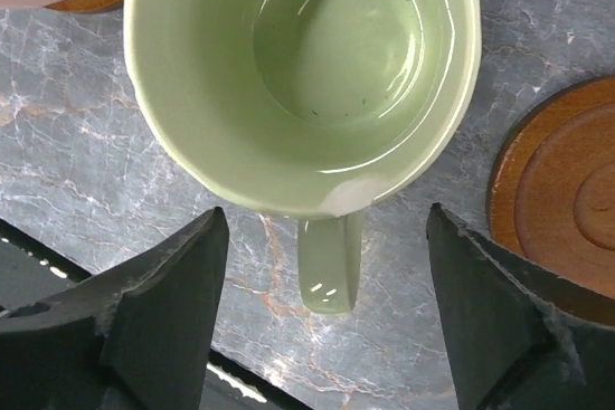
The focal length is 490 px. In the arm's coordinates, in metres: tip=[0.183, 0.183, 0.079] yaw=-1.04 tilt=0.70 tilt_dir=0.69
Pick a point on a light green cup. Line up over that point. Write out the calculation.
Light green cup: at (304, 6)
Going straight down, the gripper lands at: (327, 219)
Error right in the image ~ -0.017 m
Error up in the image ~ 0.070 m
Image right, in the arm's axes = (cos(yaw), sin(yaw)) = (cos(-1.04), sin(-1.04)) = (0.506, -0.862)
Image up, in the arm's axes = (-sin(yaw), cos(yaw)) = (0.862, 0.506)
Move = error right * image right + error up * image up = -0.017 * (0.506, -0.862) + 0.070 * (0.862, 0.506) = (0.052, 0.050) m
New position = tip + move = (0.183, 0.183) + (0.052, 0.050) = (0.235, 0.233) m
Distance to move = sqrt(0.052**2 + 0.050**2) = 0.072 m
Lined up already (within 0.02 m)? 0.072 >= 0.02, so no
